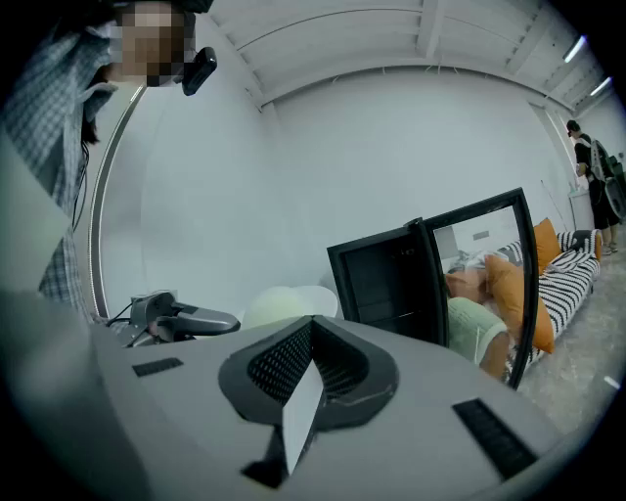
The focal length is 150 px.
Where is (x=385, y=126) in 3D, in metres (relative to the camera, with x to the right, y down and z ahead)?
(0.630, -1.030, 0.993)

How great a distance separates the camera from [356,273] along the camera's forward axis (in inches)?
32.72

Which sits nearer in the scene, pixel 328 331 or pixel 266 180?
pixel 328 331

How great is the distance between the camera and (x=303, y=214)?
3.663 ft

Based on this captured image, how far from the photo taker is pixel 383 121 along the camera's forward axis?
99.8 cm

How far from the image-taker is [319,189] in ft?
3.621

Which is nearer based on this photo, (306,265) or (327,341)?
(327,341)

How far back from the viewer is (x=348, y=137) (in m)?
1.072

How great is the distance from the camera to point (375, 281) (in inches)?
31.51

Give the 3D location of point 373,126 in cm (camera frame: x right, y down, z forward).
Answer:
(52.2, -103.3, 102.1)

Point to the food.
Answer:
(269, 303)

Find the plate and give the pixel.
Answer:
(318, 296)

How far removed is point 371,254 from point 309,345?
2.598 feet

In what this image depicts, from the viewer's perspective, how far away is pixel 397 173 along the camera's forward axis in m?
0.963

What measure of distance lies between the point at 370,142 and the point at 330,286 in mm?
1187

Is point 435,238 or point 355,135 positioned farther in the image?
point 355,135

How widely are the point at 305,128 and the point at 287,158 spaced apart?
36.0cm

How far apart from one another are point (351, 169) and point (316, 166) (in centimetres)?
28.5

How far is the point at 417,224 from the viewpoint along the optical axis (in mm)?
459
